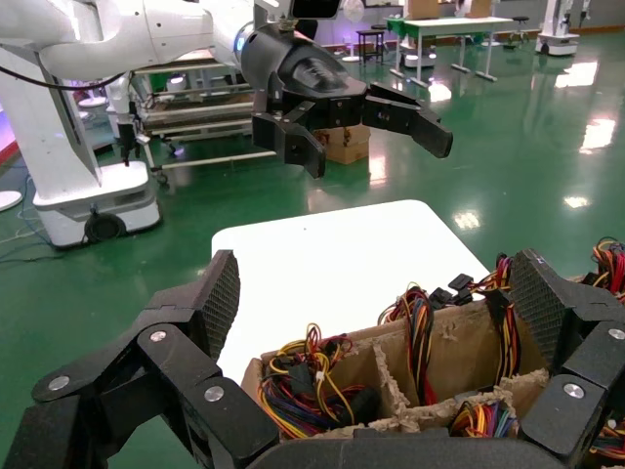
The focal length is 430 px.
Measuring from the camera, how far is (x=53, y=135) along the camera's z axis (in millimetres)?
1974

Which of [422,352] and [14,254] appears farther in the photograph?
[14,254]

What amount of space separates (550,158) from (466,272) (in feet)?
7.72

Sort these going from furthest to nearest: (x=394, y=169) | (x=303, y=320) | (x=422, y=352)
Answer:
1. (x=394, y=169)
2. (x=303, y=320)
3. (x=422, y=352)

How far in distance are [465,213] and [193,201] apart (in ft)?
5.18

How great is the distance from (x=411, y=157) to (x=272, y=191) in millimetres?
1008

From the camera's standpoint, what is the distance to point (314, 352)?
0.39 m

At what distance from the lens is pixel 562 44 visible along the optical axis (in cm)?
542.3

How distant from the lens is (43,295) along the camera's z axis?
196.9 cm

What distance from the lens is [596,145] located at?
2.93 m

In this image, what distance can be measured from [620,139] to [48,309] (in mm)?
3737

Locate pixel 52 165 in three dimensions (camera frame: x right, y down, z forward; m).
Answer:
(-1.191, -0.315, 2.043)

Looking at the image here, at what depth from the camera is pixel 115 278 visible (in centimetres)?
203.2

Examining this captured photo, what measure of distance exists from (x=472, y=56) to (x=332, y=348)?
19.753 feet

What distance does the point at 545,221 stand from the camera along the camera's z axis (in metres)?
2.15

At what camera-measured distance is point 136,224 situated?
235.1 cm

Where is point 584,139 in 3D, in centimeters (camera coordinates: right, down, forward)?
(203.8, -71.5, 303.2)

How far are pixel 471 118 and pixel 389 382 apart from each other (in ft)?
11.75

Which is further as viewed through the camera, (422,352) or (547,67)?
(547,67)

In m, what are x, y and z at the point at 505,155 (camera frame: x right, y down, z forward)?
(1.338, -0.545, 2.858)

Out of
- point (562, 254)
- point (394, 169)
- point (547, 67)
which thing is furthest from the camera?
point (547, 67)

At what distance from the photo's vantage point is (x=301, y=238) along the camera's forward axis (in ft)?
3.43
